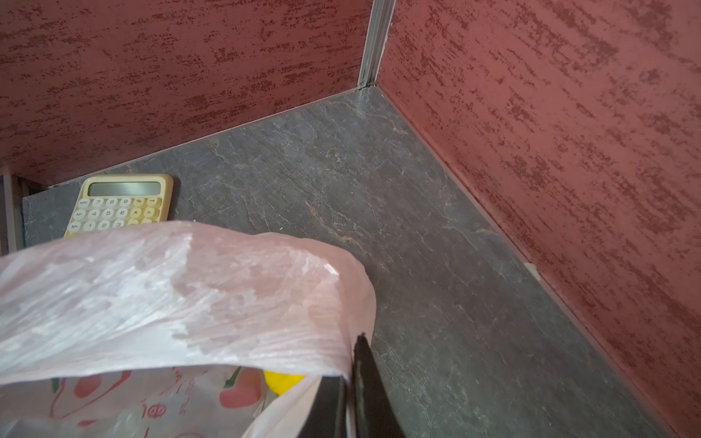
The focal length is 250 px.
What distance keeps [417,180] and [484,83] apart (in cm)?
19.7

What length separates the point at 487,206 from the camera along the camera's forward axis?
0.52 m

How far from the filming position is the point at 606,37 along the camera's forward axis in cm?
29.0

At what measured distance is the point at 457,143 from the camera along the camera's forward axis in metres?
0.53

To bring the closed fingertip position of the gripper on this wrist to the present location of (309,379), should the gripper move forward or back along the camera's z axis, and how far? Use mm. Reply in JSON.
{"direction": "back", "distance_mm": 22}

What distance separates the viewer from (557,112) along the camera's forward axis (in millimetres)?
359

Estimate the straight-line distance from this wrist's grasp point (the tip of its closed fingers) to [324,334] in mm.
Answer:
11

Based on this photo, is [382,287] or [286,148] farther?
[286,148]

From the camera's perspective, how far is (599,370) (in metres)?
0.40

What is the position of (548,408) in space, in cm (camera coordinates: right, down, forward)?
(30.6, 27.1, 36.9)

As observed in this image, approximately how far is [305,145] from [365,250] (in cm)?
24.7

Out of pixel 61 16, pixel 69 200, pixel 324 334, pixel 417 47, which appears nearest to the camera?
pixel 324 334

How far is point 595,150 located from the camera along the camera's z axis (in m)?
0.34

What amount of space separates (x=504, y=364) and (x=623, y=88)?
38.2 cm

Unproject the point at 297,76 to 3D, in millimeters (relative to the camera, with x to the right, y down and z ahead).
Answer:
(-111, -299, 567)

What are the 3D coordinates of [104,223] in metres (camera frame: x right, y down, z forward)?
(-0.373, 0.013, 0.381)

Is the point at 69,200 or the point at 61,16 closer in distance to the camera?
the point at 61,16

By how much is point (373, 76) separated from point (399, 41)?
0.374ft

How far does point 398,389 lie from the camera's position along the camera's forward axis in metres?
0.35

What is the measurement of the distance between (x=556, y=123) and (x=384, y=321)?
15.02 inches

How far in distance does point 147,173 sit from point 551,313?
0.76 metres

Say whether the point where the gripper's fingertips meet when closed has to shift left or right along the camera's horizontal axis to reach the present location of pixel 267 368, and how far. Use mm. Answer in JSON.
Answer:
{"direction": "left", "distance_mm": 30}

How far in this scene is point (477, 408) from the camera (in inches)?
14.01

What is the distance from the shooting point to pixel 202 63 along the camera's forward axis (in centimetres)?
43.8

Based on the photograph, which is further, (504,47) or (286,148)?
(286,148)

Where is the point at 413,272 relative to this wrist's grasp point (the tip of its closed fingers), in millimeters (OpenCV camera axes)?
(119, 44, 341)

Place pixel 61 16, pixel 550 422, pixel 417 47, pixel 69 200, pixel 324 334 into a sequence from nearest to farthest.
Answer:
pixel 324 334, pixel 61 16, pixel 550 422, pixel 69 200, pixel 417 47
